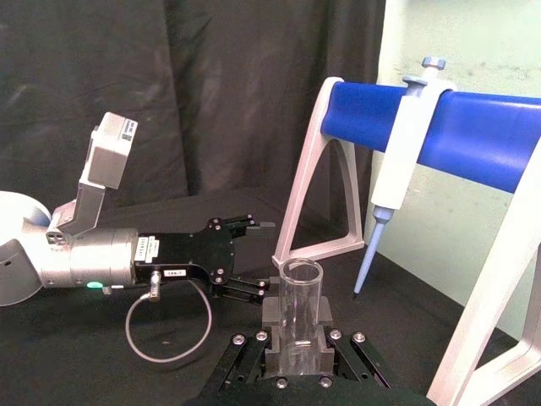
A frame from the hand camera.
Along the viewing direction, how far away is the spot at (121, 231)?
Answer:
32.3 centimeters
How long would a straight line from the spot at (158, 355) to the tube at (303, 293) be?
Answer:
28.8 centimeters
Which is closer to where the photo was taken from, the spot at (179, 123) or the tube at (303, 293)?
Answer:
the tube at (303, 293)
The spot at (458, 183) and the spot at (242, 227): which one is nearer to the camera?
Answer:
the spot at (242, 227)
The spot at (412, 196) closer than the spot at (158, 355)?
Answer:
no
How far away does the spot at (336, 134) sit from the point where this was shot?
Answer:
42.6 centimeters
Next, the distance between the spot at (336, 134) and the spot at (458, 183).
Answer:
44.3 centimeters
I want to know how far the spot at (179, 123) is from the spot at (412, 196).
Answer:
58.1 centimeters
